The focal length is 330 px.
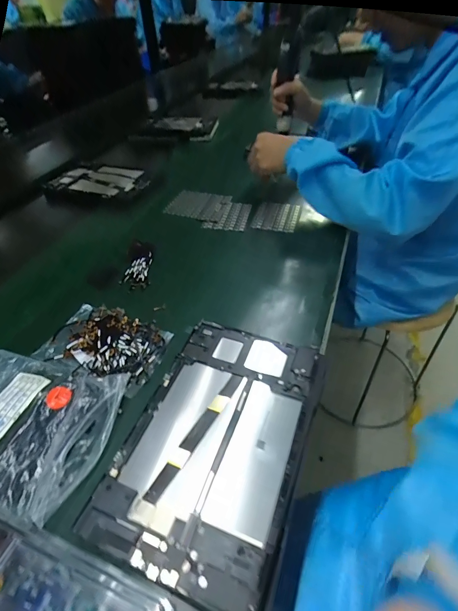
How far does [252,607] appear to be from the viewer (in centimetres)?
22.2

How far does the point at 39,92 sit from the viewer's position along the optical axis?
1381 mm

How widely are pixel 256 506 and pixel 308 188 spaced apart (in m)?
0.487

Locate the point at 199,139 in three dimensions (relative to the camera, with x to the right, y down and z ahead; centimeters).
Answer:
(-8.3, -47.2, 95.1)

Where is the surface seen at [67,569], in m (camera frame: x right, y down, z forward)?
(-0.122, 0.200, 0.253)

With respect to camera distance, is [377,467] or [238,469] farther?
[377,467]

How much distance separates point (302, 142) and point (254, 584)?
60.9cm

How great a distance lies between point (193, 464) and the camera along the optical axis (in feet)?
0.947

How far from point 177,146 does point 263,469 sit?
1.004 metres

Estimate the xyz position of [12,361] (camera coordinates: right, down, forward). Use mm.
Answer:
(-249, 64, 385)

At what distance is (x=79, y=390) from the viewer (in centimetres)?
36.0

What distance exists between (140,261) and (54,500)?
1.124 ft

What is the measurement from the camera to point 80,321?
45.2cm

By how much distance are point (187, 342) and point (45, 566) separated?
225 mm

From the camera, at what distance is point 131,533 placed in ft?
0.841

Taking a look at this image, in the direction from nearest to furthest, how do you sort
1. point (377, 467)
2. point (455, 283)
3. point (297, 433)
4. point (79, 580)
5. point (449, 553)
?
point (449, 553) < point (79, 580) < point (297, 433) < point (455, 283) < point (377, 467)

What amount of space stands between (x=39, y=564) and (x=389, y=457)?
3.445 feet

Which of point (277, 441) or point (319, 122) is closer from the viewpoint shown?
point (277, 441)

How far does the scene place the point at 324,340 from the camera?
42.0cm

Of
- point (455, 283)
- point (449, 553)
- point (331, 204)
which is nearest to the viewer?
point (449, 553)

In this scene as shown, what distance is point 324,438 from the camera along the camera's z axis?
41.93 inches

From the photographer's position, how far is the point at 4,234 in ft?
4.184
